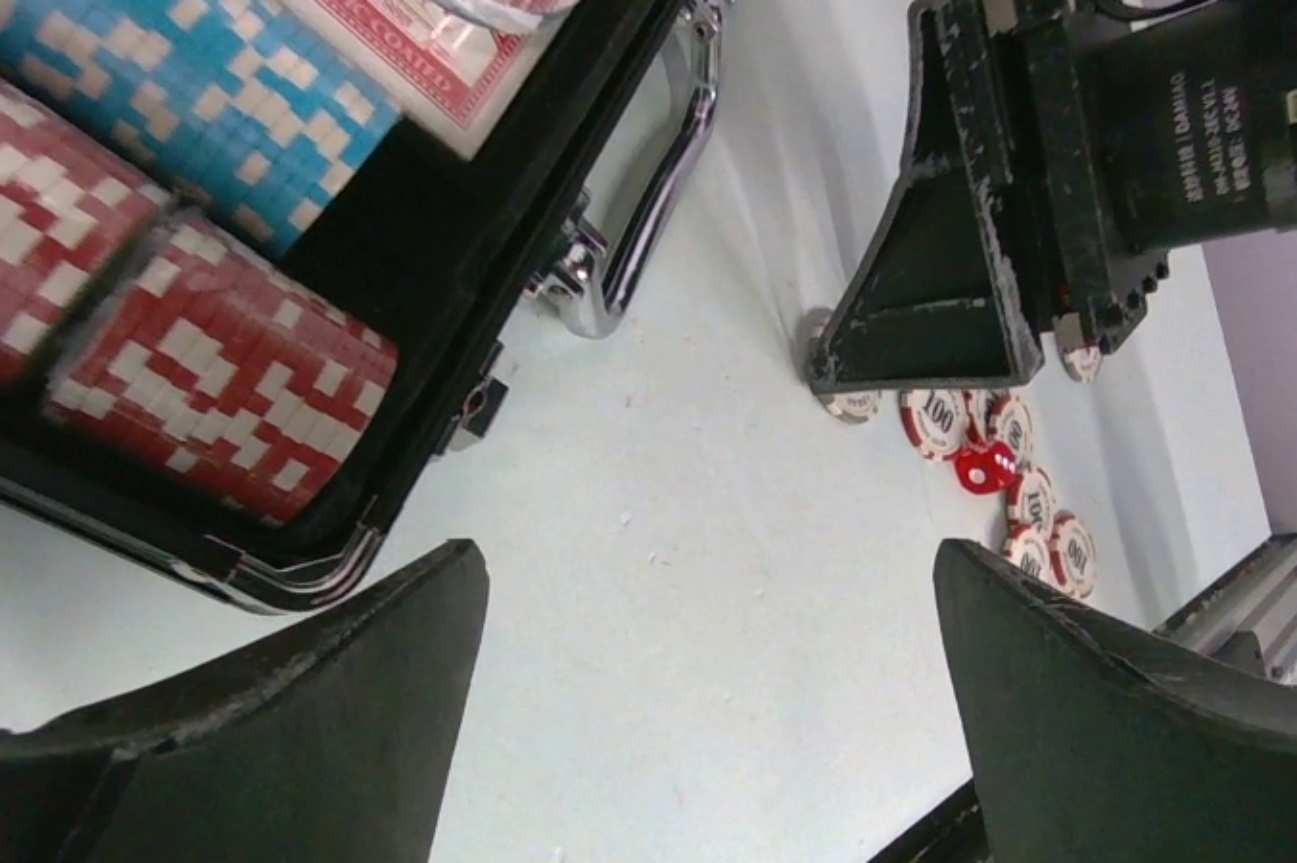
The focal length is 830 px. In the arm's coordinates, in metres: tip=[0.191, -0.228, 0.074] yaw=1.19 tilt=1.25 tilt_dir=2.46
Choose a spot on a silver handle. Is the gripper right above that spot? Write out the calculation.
Silver handle: pixel (645, 213)
Where the gripper would land: (512, 588)
Error right in the picture ≈ 0.029 m
Error up in the picture ≈ 0.108 m
Picture right, in the arm's axes = (cos(yaw), sin(yaw)) = (cos(1.19), sin(1.19)) = (0.372, 0.928)
Picture up, in the arm's axes = (-sin(yaw), cos(yaw)) = (-0.928, 0.372)
Move = error right × picture right + error up × picture up = 0.029 × (0.372, 0.928) + 0.108 × (-0.928, 0.372) = (-0.089, 0.067) m
New position = tip + move = (0.191, -0.228) + (-0.089, 0.067) = (0.102, -0.161) m
Distance to move = √((-0.089)² + 0.067²) = 0.111 m
Lined up (within 0.02 m)? 0.111 ≥ 0.02, so no
